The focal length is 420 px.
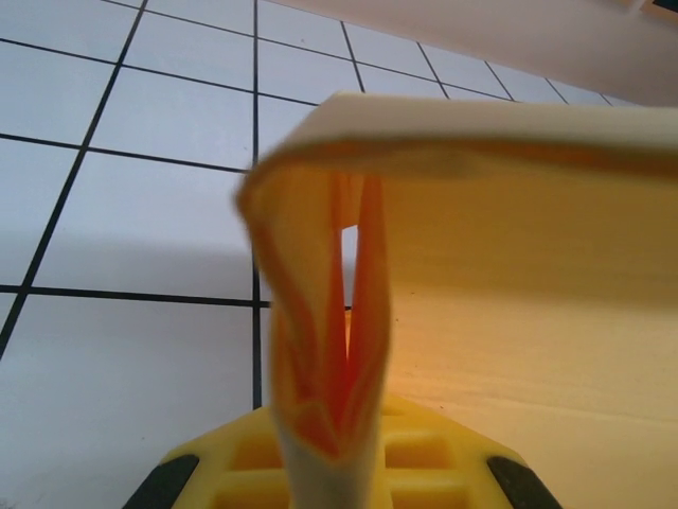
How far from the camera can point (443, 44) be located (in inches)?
21.30

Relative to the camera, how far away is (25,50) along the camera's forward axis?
282 millimetres

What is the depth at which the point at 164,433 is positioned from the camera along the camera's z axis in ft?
0.523

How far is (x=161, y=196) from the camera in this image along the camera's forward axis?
235 mm

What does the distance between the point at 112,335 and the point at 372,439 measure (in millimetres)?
149

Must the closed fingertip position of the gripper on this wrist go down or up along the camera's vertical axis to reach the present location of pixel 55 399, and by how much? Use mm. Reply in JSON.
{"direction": "down", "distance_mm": 19}

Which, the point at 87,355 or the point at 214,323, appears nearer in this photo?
the point at 87,355

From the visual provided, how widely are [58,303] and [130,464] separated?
3.03 inches

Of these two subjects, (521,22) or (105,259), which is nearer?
(105,259)

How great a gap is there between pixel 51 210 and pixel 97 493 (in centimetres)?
13.8

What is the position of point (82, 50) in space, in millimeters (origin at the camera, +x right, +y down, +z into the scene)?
(-185, -150, 301)

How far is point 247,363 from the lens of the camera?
187mm

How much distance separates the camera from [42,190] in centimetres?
21.4

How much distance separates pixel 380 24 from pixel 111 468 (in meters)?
0.531

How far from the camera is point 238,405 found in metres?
0.174

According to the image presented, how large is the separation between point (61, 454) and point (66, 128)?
189 millimetres

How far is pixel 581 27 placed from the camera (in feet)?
1.851

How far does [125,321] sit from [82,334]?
0.017 metres

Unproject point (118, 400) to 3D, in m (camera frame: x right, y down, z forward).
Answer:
(-0.085, 0.056, 0.162)

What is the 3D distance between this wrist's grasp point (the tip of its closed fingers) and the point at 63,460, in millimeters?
115

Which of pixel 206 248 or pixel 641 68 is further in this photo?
pixel 641 68

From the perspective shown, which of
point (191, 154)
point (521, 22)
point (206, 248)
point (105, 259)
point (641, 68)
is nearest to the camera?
point (105, 259)

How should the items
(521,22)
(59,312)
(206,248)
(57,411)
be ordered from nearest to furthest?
(57,411)
(59,312)
(206,248)
(521,22)

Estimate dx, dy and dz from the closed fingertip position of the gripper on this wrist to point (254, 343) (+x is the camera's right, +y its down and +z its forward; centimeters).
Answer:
(-4.0, 0.6, 10.1)

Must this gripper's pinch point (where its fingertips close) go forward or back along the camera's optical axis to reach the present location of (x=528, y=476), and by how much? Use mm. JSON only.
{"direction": "back", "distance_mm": 35}

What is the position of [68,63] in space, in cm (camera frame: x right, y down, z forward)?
(-18.6, -13.4, 28.7)

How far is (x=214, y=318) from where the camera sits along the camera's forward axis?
0.645 ft
